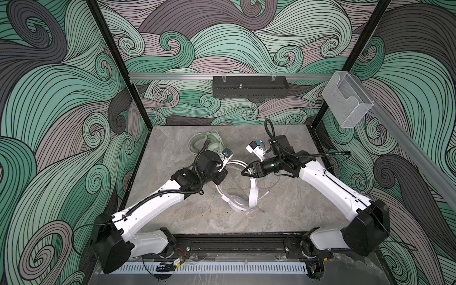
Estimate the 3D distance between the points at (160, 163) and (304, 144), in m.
0.938
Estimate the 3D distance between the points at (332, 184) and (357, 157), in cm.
56.3
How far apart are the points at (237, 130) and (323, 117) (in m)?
0.595
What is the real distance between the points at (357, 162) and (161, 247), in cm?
99.2
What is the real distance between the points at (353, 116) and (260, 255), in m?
0.756
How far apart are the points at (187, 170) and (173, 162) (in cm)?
51.8
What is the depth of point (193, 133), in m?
1.214
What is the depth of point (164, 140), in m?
1.167
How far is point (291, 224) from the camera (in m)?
0.821
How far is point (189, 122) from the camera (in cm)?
126.3
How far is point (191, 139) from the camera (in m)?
1.126
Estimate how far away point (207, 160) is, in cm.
55.2
